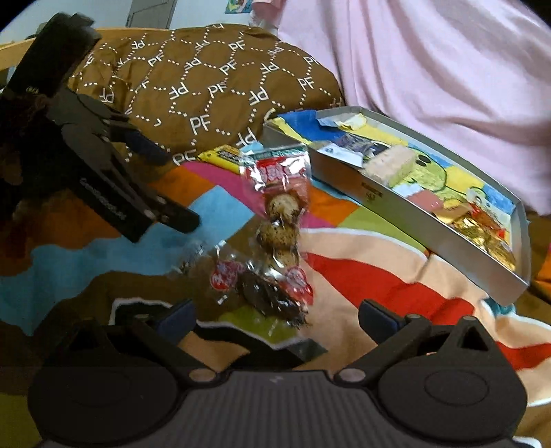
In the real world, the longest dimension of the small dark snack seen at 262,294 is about 2.5 in.
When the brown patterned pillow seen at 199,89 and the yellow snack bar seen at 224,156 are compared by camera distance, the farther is the brown patterned pillow.
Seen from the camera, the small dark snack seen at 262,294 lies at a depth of 7.7 in.
